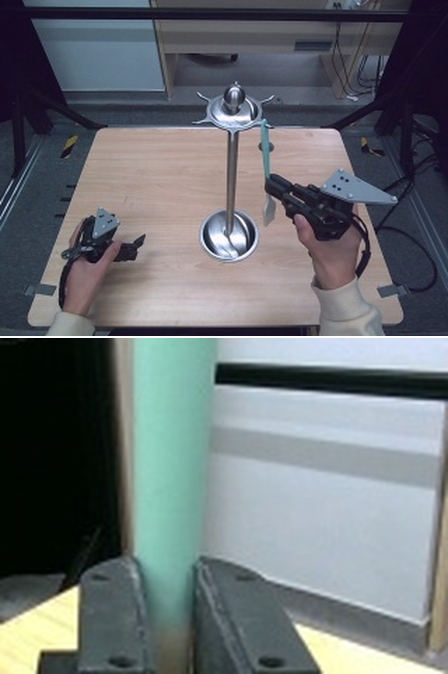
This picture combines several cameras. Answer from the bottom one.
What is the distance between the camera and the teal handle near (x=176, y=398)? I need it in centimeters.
Looks like 8.9 cm.
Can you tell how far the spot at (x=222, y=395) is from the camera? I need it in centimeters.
Around 181.0 cm.
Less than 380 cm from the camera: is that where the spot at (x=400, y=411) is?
Yes
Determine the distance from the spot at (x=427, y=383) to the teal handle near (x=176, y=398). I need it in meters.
Around 1.178 m.
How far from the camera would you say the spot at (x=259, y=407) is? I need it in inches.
Somewhere near 69.3 in.
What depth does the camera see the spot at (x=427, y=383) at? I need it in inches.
Its depth is about 47.4 in.
